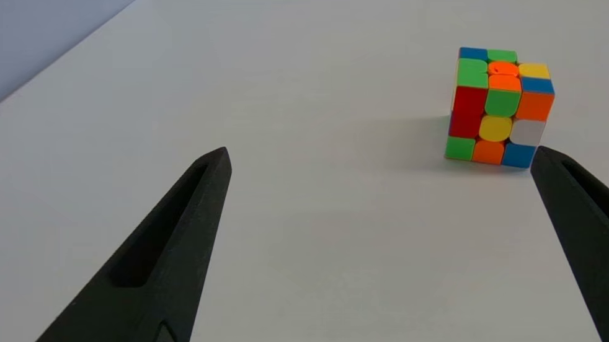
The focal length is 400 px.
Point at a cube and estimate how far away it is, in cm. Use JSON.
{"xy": [503, 100], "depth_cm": 23.2}
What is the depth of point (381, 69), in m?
0.37
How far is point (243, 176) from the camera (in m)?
0.27
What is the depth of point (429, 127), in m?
0.30
